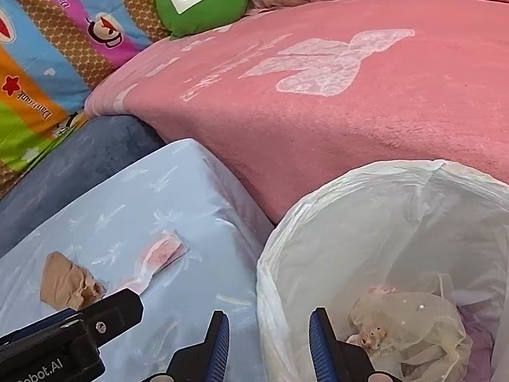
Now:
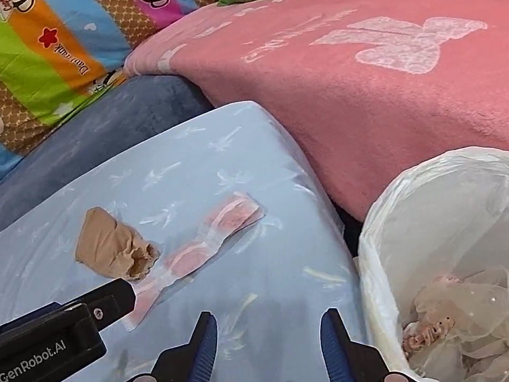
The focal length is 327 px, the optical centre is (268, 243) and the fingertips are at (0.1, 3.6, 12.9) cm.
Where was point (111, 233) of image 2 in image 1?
[67, 275]
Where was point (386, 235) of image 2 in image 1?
[289, 259]
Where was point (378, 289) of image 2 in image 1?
[269, 310]
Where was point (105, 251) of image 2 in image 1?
[62, 291]
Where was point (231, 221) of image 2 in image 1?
[157, 258]
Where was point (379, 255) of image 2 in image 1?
[275, 279]
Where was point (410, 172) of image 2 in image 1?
[310, 196]
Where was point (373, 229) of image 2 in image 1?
[269, 256]
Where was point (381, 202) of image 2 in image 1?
[280, 229]
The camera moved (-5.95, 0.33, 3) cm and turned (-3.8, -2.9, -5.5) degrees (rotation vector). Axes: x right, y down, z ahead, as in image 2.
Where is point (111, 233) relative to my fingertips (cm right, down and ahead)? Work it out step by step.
In image 1: (67, 275)
Lens distortion: too large to triangulate
Depth by eye ≈ 32.9 cm
Right of the camera ≈ -17.1 cm
Down from the camera ≈ -1.0 cm
Offset = (right, down, depth) - fingertips = (-17.1, -1.0, 32.9) - (0.1, 3.6, 12.9) = (-17.2, -4.6, 20.0) cm
Would closing now pinch that exact spot? no
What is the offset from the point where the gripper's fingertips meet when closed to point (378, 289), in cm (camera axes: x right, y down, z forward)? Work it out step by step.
In image 1: (269, 310)
Lens distortion: small
Corrected for the turn = (269, 310) rotated by (3.8, 2.9, 5.5) degrees = (280, 288)
Disparity in x = 280 - 378 = -98 px
Pixels from centre = 280 - 268 = 12 px
Depth = (focal length * move right - pixels from centre * move ahead) / disparity = (327 * (-5.95) - 12 * 3) / (-98) = (-1945.65 - 36) / (-98) = -1981.65 / (-98) = 20.2 cm
Right of the camera ≈ 7.1 cm
Down from the camera ≈ 3.0 cm
Offset = (right, down, depth) - fingertips = (7.1, 3.0, 20.2) - (0.1, 3.6, 12.9) = (7.0, -0.6, 7.3) cm
Would closing now pinch that exact spot? no
